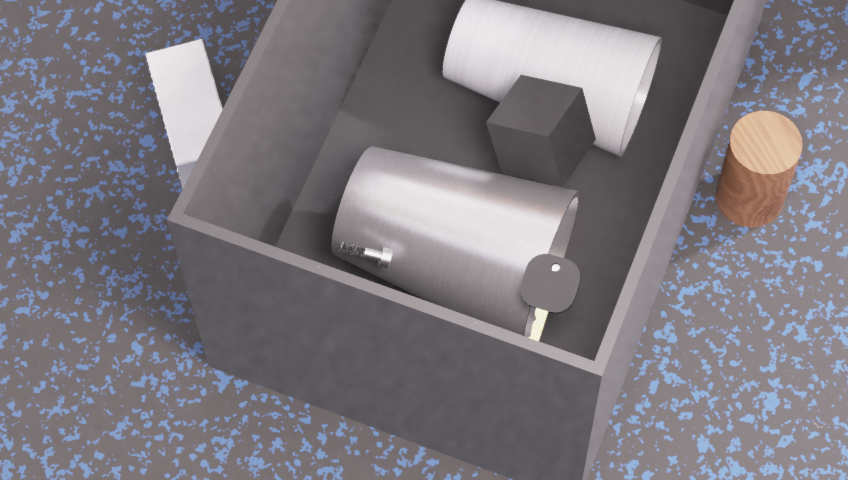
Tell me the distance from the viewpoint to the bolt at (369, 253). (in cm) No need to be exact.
Depth: 97 cm.
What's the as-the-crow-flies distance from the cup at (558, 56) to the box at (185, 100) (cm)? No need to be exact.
About 20 cm, straight-line.
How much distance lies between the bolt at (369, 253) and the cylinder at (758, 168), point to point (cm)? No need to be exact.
Approximately 20 cm.
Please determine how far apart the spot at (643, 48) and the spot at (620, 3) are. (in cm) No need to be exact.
Around 9 cm.
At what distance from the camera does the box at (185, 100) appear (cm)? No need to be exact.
Depth: 105 cm.
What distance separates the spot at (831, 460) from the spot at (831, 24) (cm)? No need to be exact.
Looks like 26 cm.
